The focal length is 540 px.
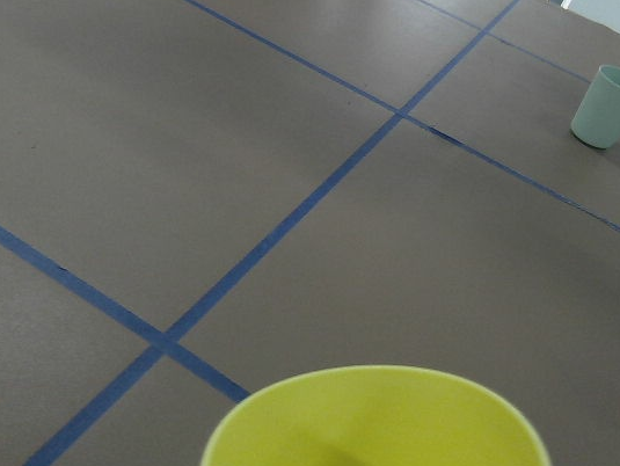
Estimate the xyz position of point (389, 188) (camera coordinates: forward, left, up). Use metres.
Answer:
(0.490, -0.073, 0.041)

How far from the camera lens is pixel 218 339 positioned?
1.102ft

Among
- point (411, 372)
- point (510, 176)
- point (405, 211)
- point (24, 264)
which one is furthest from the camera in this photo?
point (510, 176)

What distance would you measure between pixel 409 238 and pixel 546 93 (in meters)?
0.432

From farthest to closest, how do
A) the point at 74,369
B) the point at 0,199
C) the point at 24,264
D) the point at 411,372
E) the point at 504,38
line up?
the point at 504,38 > the point at 0,199 > the point at 24,264 > the point at 74,369 > the point at 411,372

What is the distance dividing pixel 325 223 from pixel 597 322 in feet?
0.781

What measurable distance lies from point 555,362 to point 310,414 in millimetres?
293

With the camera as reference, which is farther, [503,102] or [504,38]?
[504,38]

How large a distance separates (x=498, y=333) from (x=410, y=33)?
512 mm

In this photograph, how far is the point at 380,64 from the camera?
66.5 centimetres

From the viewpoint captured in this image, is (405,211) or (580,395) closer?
(580,395)

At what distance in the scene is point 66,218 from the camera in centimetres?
37.3

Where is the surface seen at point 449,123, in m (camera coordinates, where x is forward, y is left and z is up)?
(0.606, -0.158, 0.125)

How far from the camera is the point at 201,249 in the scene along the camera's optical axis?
0.383 meters

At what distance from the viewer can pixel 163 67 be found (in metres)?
0.535

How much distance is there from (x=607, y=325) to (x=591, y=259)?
8.0cm

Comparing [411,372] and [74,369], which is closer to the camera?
[411,372]

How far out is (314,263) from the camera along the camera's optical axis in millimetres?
401

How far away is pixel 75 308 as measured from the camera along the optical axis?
0.327 meters

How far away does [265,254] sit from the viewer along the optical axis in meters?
0.395

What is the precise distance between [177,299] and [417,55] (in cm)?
51.5

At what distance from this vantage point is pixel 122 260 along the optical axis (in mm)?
360

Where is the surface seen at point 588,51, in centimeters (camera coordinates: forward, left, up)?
(91.2, -48.3, 31.5)
